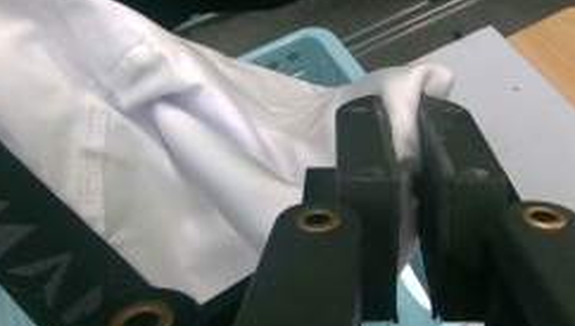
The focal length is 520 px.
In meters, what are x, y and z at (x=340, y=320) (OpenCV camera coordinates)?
(0.006, 0.017, 0.056)

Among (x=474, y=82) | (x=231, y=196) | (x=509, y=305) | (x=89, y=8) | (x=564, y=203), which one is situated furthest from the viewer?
(x=474, y=82)

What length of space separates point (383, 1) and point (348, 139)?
143.3 cm

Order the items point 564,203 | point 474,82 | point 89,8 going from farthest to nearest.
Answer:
1. point 474,82
2. point 564,203
3. point 89,8

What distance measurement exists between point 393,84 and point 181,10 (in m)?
1.26

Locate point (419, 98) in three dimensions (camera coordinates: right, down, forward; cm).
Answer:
(2.9, -1.4, 11.0)

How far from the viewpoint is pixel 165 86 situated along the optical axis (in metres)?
0.16

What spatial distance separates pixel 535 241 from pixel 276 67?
0.30m

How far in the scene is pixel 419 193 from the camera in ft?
0.31

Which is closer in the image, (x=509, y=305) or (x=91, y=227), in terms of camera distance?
(x=509, y=305)

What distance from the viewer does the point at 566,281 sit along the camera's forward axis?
57 mm

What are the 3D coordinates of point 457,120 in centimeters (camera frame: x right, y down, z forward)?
(3.3, -0.8, 9.7)

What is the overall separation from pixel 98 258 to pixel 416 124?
125 millimetres

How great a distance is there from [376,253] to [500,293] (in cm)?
1.9

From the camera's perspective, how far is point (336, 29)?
1.40 m

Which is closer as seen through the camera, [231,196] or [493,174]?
[493,174]

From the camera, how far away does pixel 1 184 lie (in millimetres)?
176

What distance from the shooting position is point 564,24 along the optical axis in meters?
0.43

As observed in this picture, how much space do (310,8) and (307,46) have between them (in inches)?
46.07

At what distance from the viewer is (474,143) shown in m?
0.09

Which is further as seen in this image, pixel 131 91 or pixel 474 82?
pixel 474 82

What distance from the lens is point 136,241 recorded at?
0.18 m

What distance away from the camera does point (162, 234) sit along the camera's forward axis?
0.17 metres
